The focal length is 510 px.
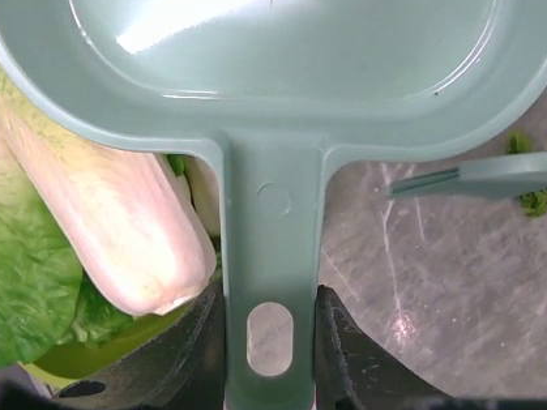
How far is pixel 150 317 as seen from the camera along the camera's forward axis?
1.367 feet

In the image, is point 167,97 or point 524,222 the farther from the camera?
point 524,222

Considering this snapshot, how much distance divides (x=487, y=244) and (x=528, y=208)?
0.140 ft

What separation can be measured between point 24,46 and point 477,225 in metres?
0.371

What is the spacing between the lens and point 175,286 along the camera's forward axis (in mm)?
290

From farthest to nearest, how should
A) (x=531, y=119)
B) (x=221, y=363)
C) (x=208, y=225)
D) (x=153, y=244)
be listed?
(x=531, y=119)
(x=208, y=225)
(x=153, y=244)
(x=221, y=363)

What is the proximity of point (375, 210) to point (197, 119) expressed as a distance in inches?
12.22

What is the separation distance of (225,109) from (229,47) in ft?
0.054

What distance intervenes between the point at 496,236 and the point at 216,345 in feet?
1.169

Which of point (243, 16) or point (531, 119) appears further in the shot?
point (531, 119)

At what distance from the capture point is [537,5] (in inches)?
4.84

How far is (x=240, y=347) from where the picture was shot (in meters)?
0.139

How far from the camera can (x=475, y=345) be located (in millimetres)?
412

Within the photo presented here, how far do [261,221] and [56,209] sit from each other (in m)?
0.207

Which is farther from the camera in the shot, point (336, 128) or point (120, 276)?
point (120, 276)

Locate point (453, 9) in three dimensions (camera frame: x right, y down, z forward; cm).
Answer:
(4.7, -5.1, 13.5)

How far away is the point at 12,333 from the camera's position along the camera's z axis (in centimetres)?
31.4

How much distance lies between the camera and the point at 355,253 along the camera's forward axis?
428 mm

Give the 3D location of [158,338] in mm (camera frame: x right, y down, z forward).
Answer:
(-23, 27, 102)

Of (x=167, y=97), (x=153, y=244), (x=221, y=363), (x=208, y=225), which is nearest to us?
(x=221, y=363)

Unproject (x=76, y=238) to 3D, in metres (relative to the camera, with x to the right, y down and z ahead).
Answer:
(-0.113, 0.019, 0.297)

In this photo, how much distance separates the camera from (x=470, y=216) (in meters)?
0.413

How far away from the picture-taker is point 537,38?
0.121 meters
